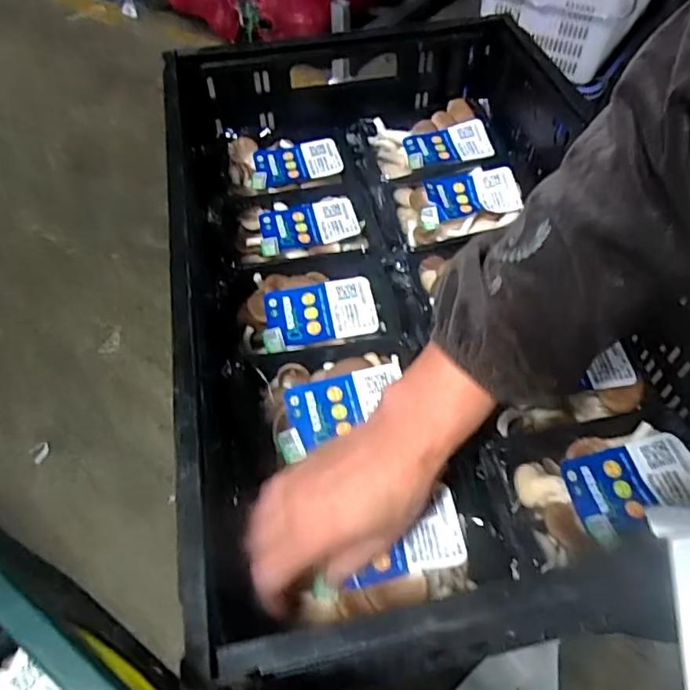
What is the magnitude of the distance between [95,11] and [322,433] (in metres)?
2.48

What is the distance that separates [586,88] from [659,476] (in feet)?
4.94

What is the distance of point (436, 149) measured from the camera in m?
0.66

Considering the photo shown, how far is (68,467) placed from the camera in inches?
45.20

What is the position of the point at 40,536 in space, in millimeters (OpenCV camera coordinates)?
(-566, 356, 1019)

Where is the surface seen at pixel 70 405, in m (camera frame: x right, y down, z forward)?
(-0.627, 0.139, 1.255)

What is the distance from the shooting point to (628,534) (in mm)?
379

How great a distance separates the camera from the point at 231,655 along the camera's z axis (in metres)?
0.24

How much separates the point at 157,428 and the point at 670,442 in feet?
3.42

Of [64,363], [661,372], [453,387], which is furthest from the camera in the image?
[64,363]

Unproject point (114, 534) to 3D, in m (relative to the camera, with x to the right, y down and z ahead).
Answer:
(-0.438, 0.361, 1.044)

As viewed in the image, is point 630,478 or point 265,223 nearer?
point 630,478

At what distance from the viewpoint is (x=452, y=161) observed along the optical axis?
64.1 centimetres

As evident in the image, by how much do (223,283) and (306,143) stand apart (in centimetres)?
23.7

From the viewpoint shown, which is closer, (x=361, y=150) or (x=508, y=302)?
(x=508, y=302)

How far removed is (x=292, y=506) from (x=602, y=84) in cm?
167.0

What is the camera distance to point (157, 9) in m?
2.22

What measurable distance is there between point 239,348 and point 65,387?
0.96 m

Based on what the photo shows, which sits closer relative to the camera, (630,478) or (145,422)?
(630,478)

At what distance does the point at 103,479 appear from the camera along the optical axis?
1131 mm

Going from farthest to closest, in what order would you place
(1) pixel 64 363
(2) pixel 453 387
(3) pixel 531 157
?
(1) pixel 64 363, (3) pixel 531 157, (2) pixel 453 387

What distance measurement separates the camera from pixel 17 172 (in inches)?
68.40

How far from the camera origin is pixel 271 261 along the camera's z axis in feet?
1.79
